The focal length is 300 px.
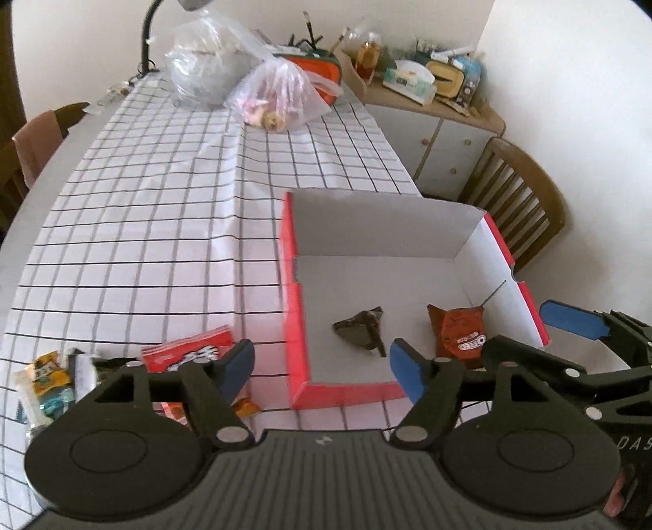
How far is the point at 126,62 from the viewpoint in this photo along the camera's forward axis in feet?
2.225

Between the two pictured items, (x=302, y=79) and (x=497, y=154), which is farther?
(x=497, y=154)

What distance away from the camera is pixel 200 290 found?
34.4 cm

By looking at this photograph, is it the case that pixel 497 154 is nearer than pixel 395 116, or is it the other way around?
pixel 395 116

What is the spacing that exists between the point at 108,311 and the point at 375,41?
95.1cm

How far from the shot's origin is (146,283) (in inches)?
13.09

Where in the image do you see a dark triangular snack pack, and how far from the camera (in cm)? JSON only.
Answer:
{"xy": [361, 328], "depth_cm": 32.3}

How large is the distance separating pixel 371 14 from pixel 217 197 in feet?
2.999

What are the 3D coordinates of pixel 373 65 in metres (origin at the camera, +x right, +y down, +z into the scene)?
(0.156, -0.635, 0.772)

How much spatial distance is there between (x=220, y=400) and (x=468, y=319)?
335mm

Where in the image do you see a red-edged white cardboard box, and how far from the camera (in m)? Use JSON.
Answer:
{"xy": [294, 285], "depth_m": 0.250}

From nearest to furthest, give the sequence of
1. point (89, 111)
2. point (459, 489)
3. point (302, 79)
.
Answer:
point (459, 489) < point (302, 79) < point (89, 111)

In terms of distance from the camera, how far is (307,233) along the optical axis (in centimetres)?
37.3

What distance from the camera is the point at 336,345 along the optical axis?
33.7cm

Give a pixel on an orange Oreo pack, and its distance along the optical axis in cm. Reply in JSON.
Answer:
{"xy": [459, 336], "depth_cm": 33.0}

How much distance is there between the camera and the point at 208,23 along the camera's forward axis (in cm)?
49.2

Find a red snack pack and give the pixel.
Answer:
[188, 353]

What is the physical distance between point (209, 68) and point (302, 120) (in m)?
0.255

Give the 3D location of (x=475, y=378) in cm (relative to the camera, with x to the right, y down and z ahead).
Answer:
(4.8, 3.4, 8.4)

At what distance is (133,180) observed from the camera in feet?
1.419

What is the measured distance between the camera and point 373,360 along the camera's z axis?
13.17 inches
